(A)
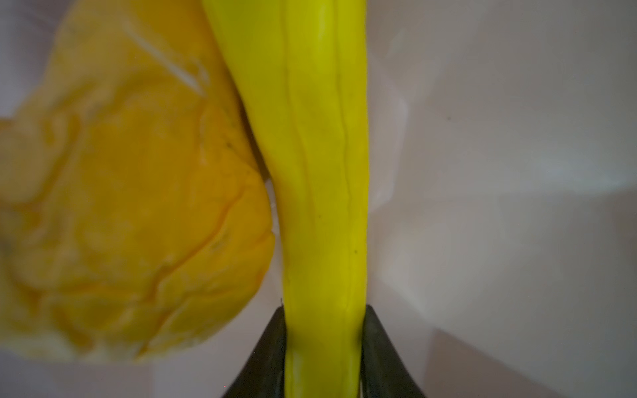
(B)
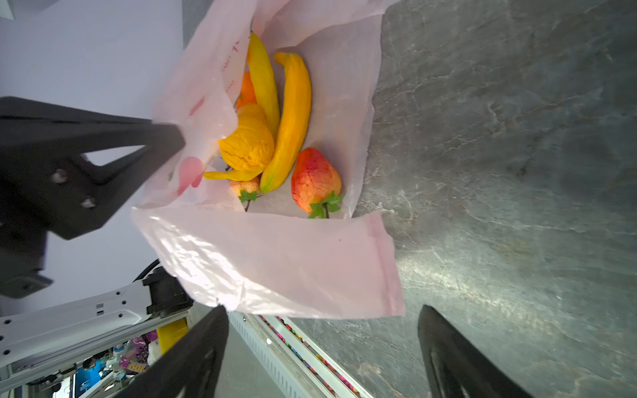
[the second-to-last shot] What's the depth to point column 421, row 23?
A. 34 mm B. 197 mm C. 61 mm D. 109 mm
C
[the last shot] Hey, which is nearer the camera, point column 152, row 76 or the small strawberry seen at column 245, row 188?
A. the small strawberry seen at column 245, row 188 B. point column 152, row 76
A
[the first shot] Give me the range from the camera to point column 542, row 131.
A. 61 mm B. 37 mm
A
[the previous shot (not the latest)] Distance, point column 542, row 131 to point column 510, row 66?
19 mm
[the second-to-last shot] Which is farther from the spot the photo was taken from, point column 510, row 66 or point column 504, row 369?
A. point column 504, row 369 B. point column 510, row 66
A
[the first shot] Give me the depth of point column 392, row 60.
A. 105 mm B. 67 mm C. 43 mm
B
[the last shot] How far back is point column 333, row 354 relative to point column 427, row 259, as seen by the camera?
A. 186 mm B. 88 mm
B
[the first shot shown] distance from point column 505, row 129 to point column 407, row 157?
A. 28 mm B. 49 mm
A
